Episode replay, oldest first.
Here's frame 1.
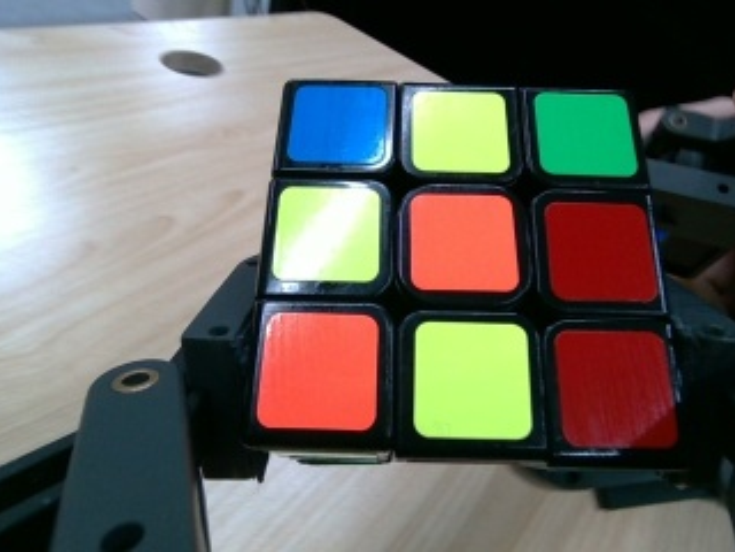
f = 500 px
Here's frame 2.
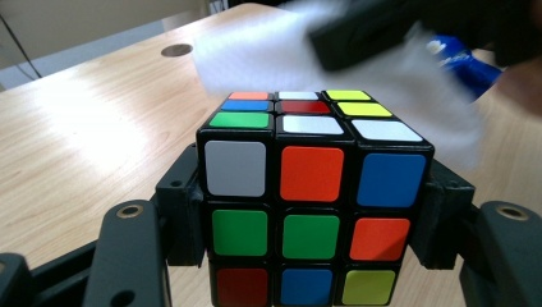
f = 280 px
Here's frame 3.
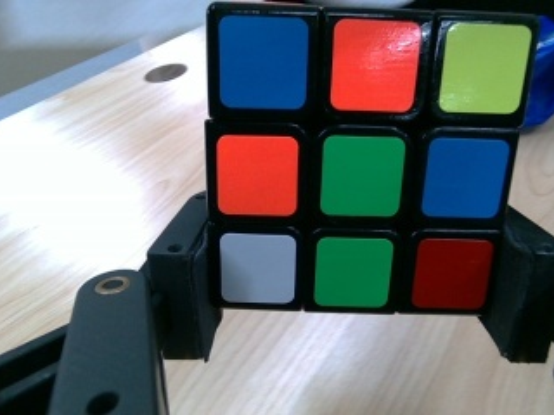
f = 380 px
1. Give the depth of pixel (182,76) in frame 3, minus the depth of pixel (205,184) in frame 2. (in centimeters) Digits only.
34.7
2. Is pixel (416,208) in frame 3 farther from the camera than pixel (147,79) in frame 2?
no
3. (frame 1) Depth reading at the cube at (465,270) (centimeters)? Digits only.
7.7
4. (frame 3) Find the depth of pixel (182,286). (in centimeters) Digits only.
7.4
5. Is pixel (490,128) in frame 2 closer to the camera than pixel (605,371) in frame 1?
no
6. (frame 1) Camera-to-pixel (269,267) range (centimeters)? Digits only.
8.0
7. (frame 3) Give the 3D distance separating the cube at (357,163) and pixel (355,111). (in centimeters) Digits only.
1.0
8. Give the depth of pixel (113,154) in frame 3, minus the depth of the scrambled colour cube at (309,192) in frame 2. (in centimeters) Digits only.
25.0
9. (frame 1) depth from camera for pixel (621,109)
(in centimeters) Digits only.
8.6
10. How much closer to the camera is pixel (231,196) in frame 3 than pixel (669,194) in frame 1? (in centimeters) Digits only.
4.9
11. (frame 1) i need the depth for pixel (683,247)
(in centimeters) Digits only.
15.5
